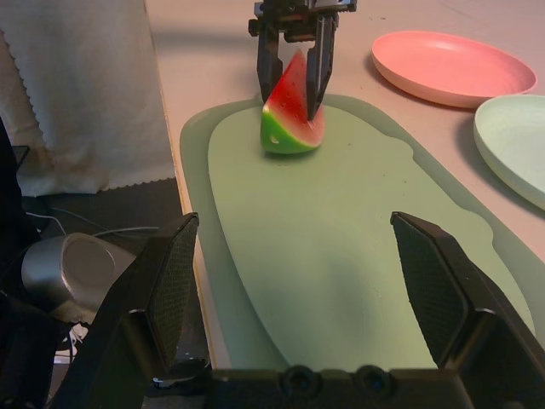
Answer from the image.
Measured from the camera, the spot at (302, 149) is 284 mm away.
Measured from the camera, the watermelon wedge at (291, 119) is 272 mm away.
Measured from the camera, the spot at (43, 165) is 1076 mm away.
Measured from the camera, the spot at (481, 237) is 247 mm away.
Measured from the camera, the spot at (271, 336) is 189 mm away.
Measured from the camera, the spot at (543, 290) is 216 mm away.
